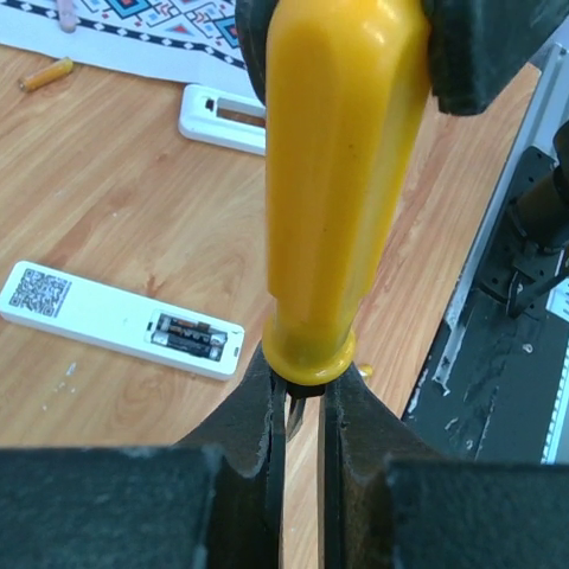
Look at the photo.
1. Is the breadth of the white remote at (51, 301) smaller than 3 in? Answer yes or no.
Yes
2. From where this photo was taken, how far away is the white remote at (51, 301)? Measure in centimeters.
31.1 cm
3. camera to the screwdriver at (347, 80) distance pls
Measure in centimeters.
5.5 cm
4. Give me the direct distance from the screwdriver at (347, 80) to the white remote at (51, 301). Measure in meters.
0.304 m
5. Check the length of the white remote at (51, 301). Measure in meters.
0.149 m
